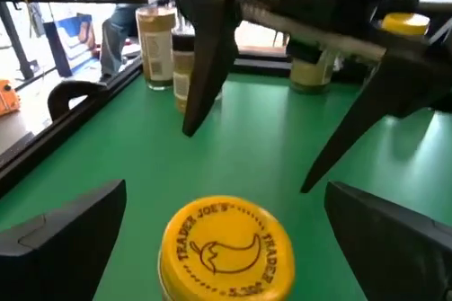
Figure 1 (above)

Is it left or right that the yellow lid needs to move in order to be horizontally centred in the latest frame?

left

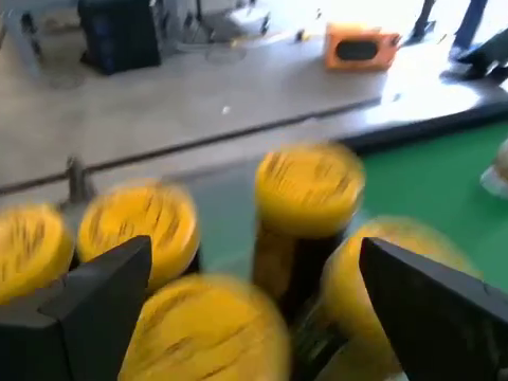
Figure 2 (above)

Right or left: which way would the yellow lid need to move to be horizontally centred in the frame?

right

